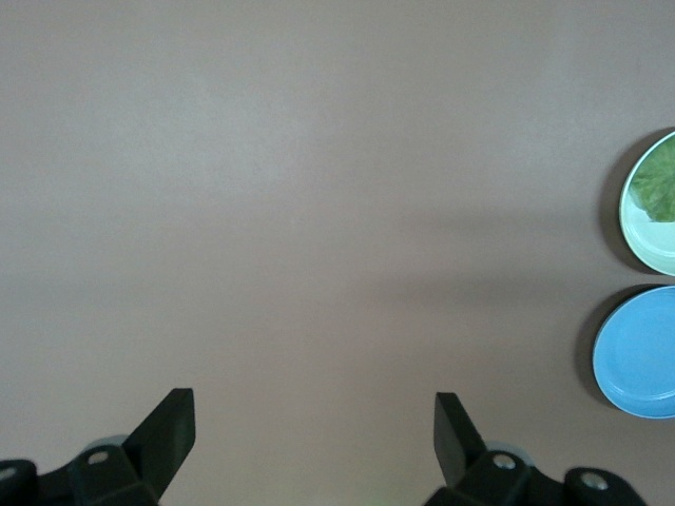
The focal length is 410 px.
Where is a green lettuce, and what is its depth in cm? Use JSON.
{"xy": [652, 185], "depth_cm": 52.5}
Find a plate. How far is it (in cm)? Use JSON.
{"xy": [634, 352], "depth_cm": 57.8}
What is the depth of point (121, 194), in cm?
55.8
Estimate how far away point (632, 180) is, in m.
0.526
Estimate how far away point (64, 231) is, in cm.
57.0
